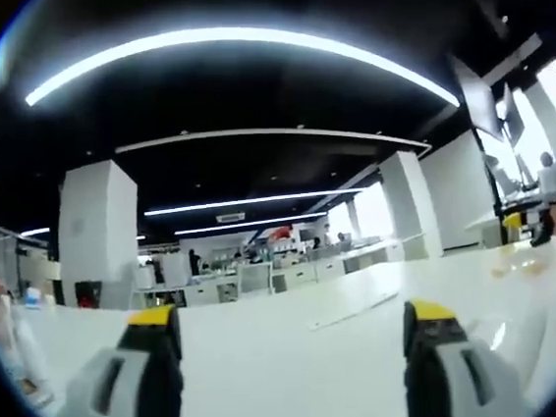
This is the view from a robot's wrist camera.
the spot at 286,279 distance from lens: 7.6 ft
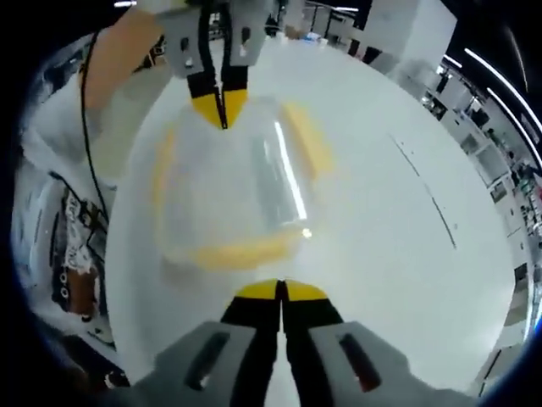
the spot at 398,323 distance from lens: 0.5 ft
